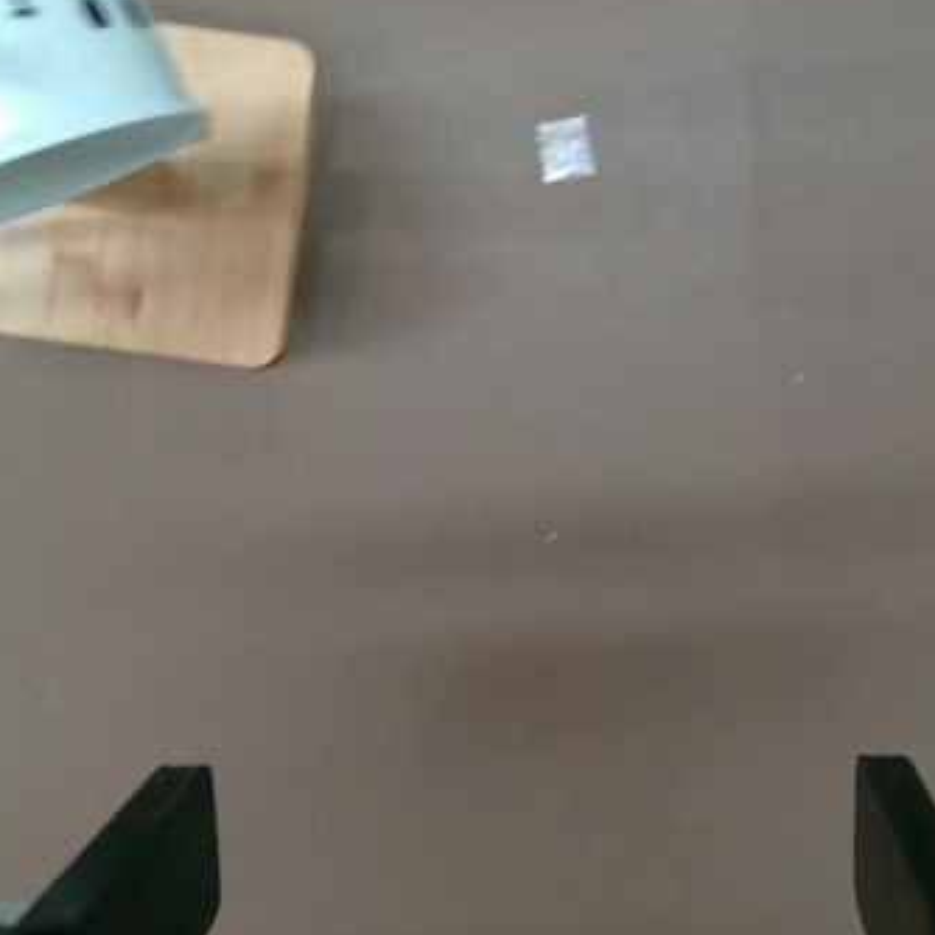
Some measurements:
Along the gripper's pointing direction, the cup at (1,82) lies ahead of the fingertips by 4.2 inches.
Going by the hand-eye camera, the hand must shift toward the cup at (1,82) up.
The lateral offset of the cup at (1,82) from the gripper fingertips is 5.4 inches left.
